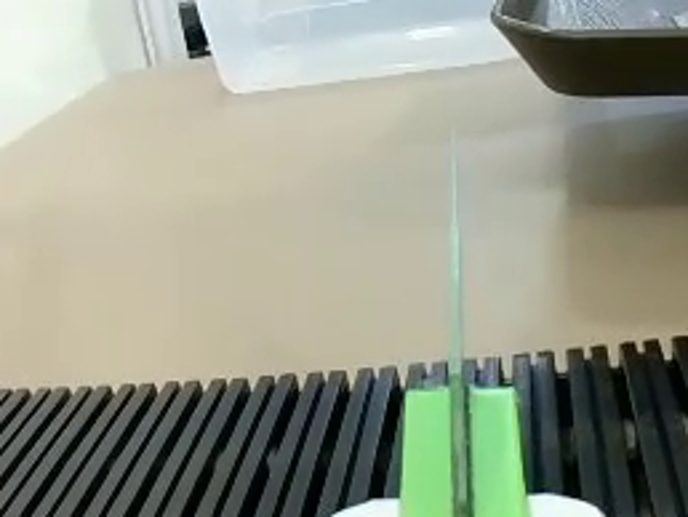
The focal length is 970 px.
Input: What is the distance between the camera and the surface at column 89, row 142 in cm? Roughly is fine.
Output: The depth is 75 centimeters.
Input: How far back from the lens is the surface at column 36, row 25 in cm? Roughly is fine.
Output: The depth is 195 centimeters.
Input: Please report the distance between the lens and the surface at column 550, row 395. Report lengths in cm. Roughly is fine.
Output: Close to 27 centimeters.
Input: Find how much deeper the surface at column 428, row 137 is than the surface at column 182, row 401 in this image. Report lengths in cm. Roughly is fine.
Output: 30 centimeters, approximately.
